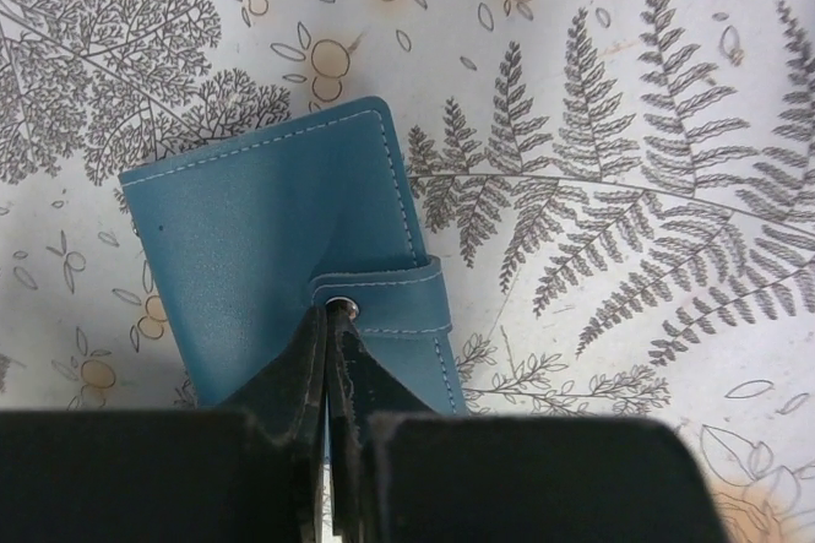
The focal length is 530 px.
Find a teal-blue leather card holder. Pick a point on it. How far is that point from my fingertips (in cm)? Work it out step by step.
Where the fingertips would meet: at (328, 320), depth ~ 14.9 cm
Teal-blue leather card holder: at (273, 215), depth ~ 14.4 cm
Forward = object depth - fingertip depth = 14.4 - 14.9 = -0.5 cm
Right of the fingertips ~ -1.5 cm
Down from the fingertips ~ -2.9 cm
Distance = sqrt(forward**2 + right**2 + down**2) = sqrt((-0.5)**2 + (-1.5)**2 + (-2.9)**2) = 3.3 cm
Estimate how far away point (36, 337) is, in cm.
18.4
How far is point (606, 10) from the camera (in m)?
0.13
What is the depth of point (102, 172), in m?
0.16
